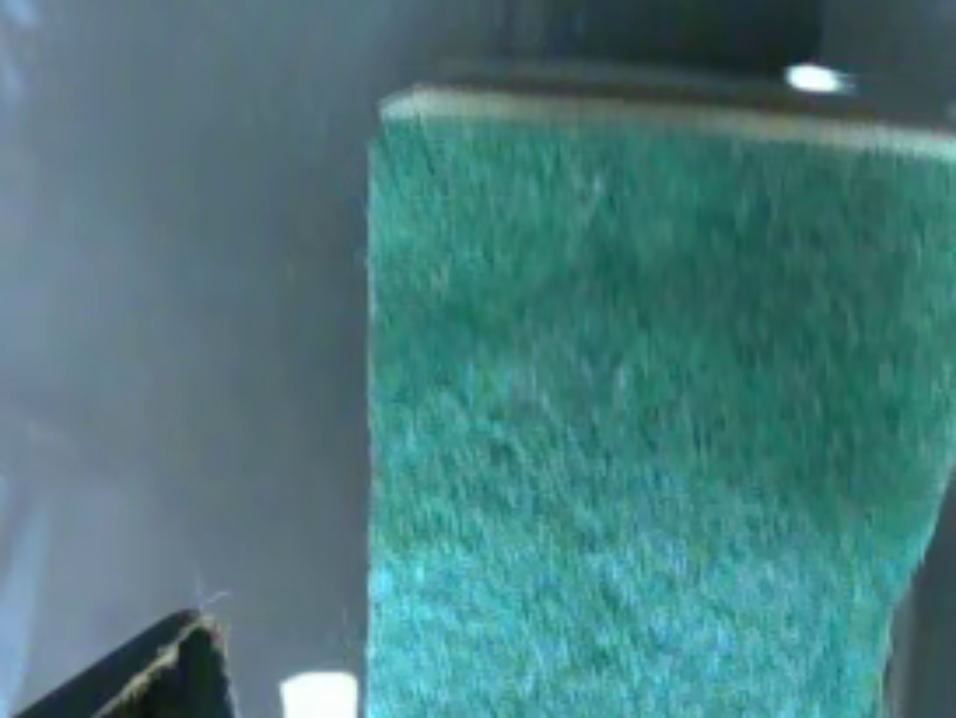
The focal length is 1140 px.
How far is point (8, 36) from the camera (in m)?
0.13
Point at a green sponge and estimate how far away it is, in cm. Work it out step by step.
Location: (681, 281)
Edges: (377, 491), (940, 498)
Apparent size = √((940 - 377)² + (498 - 491)²) = 563 px
Physical size ≈ 5.2 cm
Depth = focal length × physical size / apparent size = 1140 × 5.2 / 563 = 10.5 cm
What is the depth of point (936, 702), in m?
0.14
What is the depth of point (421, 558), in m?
0.11
